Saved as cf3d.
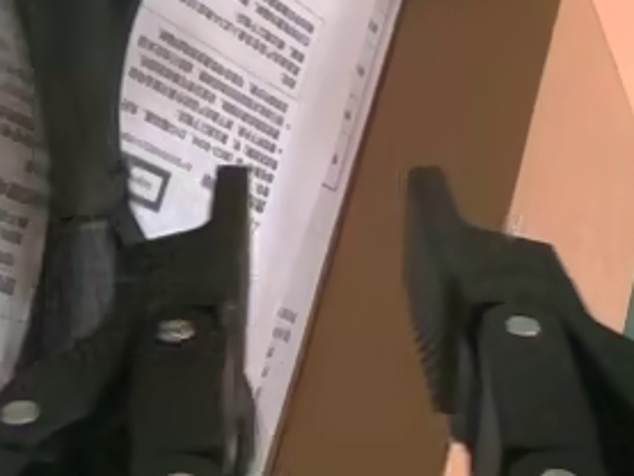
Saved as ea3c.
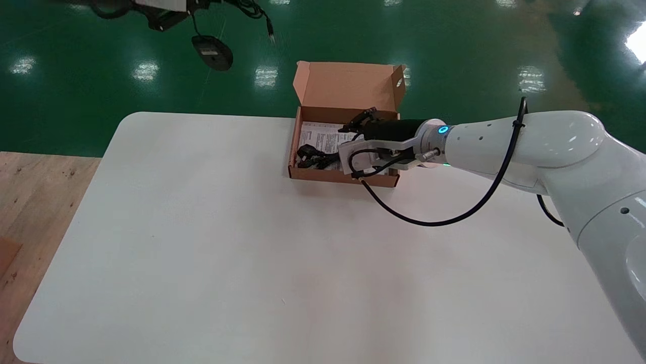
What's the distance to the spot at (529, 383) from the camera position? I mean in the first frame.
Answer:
Depth: 101 mm.
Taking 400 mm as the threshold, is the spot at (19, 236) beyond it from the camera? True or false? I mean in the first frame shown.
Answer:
False.
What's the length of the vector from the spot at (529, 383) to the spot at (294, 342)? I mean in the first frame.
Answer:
Approximately 181 mm.
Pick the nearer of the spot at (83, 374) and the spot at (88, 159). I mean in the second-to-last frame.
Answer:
Going with the spot at (83, 374).
